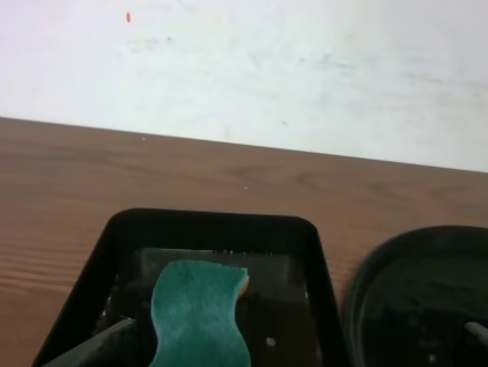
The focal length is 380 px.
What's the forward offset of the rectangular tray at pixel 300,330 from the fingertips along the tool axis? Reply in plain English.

Moving straight along its axis, the tool tip reaches the level of the rectangular tray at pixel 300,330 after 15.8 cm.

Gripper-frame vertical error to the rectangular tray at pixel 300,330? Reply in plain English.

For the arm to point straight at the rectangular tray at pixel 300,330, its up/down shift in the tool frame is 14.9 cm down.

